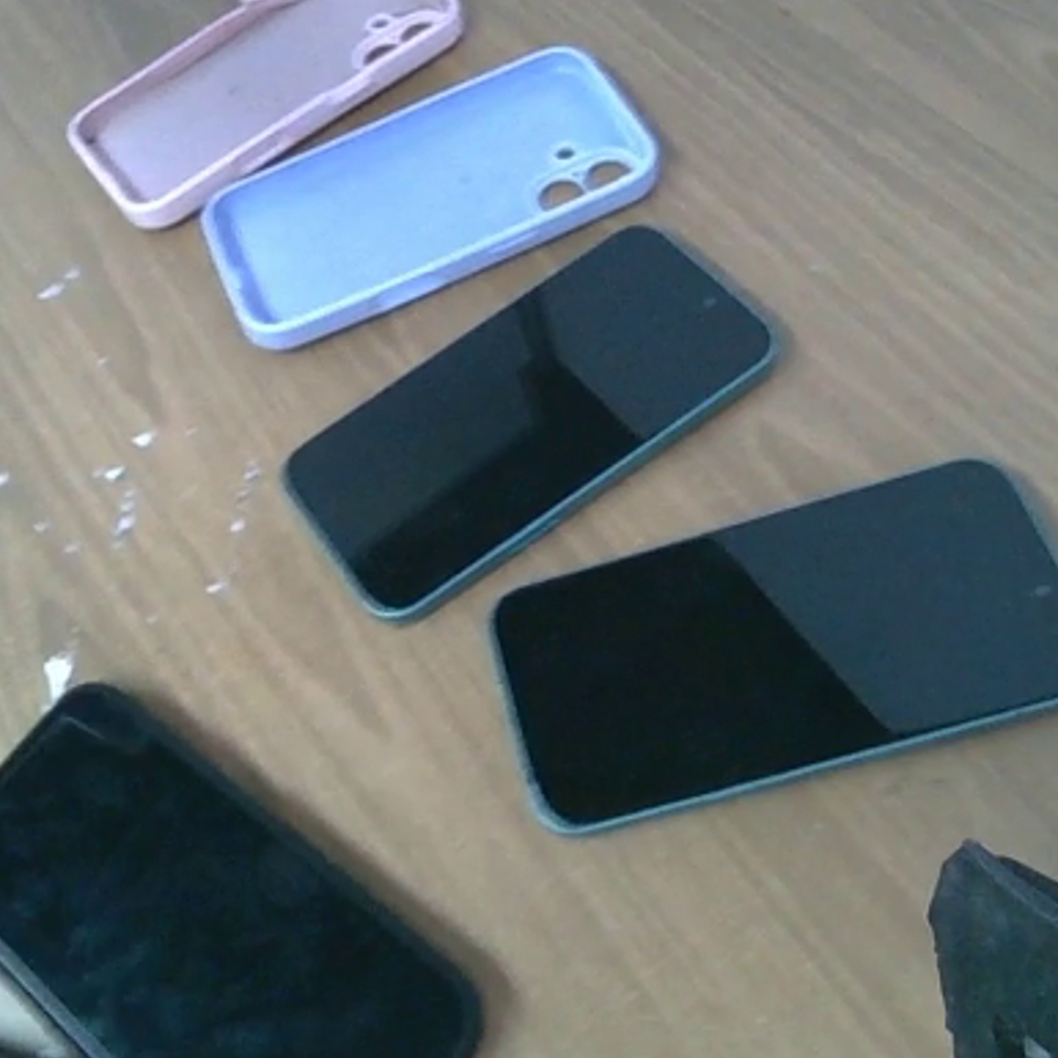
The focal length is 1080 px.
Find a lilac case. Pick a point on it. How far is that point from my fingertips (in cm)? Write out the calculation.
Where the fingertips would meet: at (427, 926), depth ≈ 9.6 cm
Lilac case: at (507, 160), depth ≈ 37.8 cm
Ahead = object depth - fingertip depth = 37.8 - 9.6 = 28.2 cm
Right of the fingertips ≈ 2.9 cm
Down from the fingertips ≈ -17.2 cm
Total distance = sqrt(ahead^2 + right^2 + down^2) = sqrt(28.2^2 + 2.9^2 + (-17.2)^2) = 33.2 cm
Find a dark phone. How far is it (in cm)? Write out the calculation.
Location: (572, 386)
Edges: (331, 550), (722, 284)
Size in the image = sqrt((722 - 331)^2 + (550 - 284)^2) = 473 px
True size ≈ 14.5 cm
Distance = focal length * true size / size in the image = 1080 * 14.5 / 473 = 33.1 cm
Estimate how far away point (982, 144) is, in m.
0.35
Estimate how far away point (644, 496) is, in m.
0.32
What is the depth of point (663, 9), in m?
0.40
